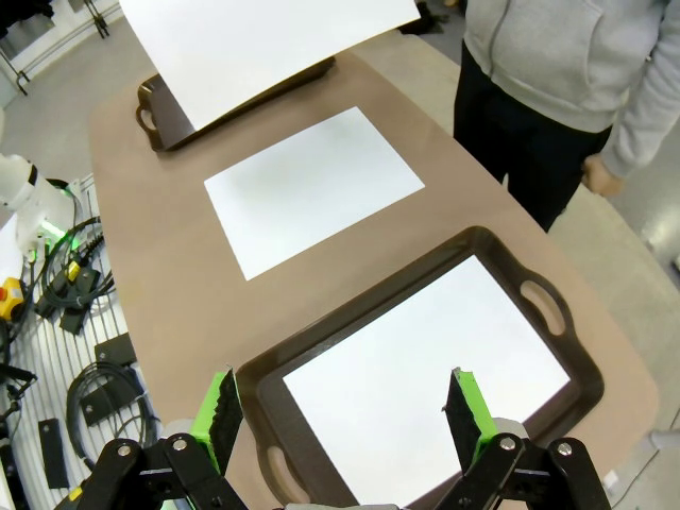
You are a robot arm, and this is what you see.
viewer distance to pixel 111,345: 65.0 cm
depth to pixel 580,483: 6.9 cm
estimated 3D distance, pixel 460,121 to pixel 111,345: 90.3 cm
nearer of pixel 594,338 and pixel 460,121: Pixel 594,338
distance from pixel 482,319 to pixel 594,338: 16.9 cm
pixel 371,273 depth value: 51.1 cm
